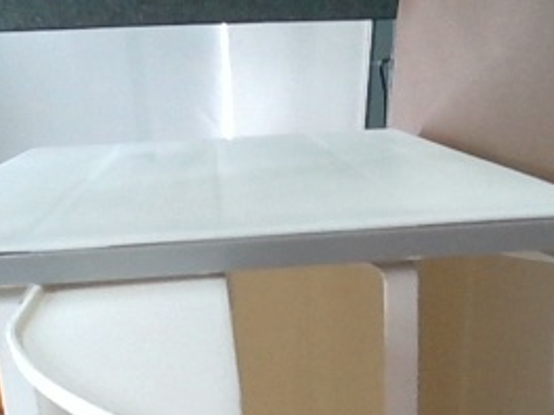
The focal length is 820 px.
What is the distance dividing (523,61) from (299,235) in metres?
0.199

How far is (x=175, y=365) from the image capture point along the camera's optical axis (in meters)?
0.213

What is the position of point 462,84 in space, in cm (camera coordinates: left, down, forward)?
(-11.4, -7.4, 50.8)

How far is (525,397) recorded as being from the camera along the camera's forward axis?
32.7 centimetres

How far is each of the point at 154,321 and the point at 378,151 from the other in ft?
0.847

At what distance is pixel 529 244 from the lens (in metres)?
0.270

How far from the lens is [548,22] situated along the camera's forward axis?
0.378 meters

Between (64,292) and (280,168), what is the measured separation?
187 mm

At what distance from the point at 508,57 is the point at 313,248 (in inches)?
8.40

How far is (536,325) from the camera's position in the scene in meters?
0.317

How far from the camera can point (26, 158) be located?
1.763 feet

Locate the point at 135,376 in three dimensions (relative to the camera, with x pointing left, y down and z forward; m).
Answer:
(0.036, 0.044, 0.206)

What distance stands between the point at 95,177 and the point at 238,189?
110 mm

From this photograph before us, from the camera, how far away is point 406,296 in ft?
0.909

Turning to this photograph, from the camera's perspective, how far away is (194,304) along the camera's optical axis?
0.255m

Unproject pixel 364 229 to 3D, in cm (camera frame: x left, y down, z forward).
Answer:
(-2.9, 0.8, 26.9)

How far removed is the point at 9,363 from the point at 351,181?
0.172 m

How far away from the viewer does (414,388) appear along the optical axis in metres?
0.283
